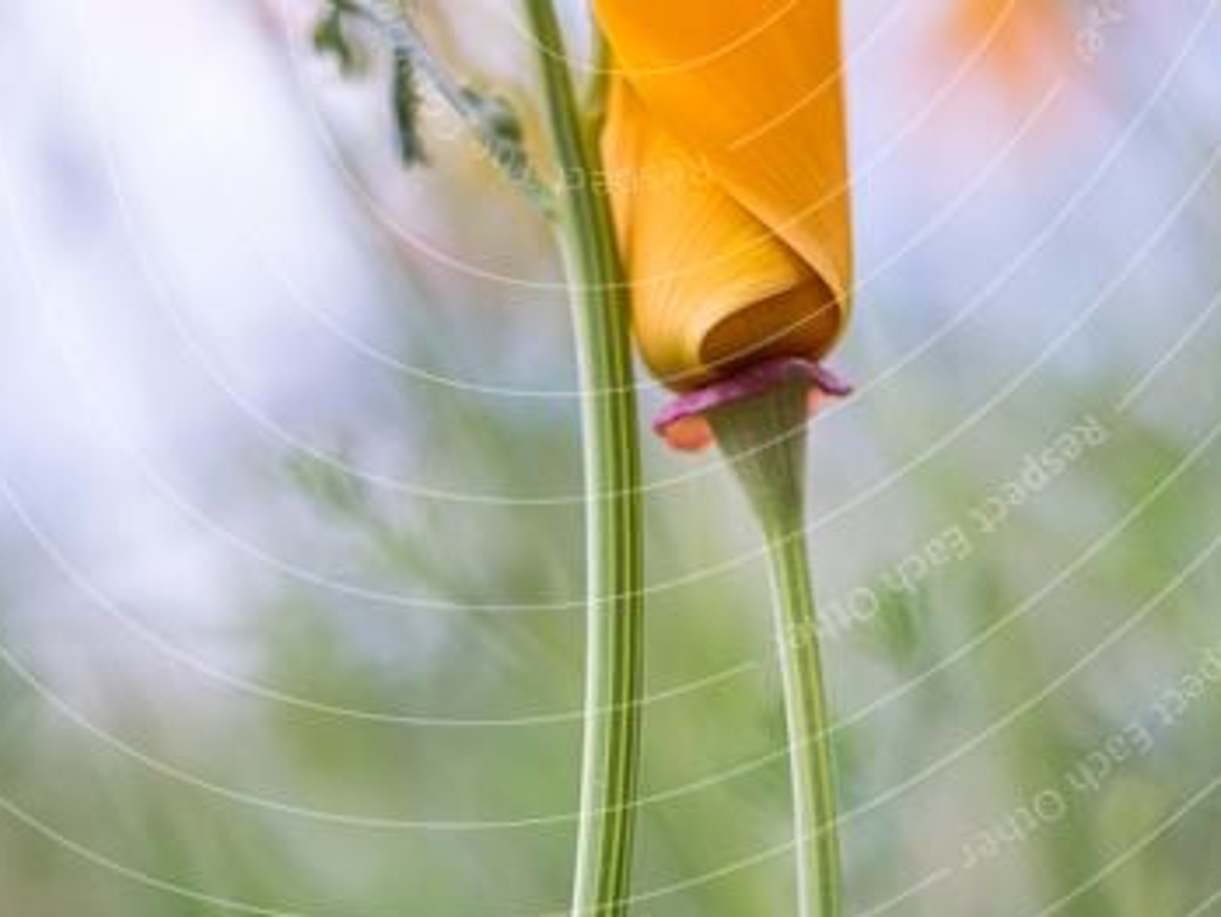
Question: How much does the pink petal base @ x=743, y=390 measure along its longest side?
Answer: 1.0 cm

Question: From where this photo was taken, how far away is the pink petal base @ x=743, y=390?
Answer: 25.9 cm

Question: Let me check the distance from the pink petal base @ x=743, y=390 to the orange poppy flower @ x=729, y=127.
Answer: 1.4 cm

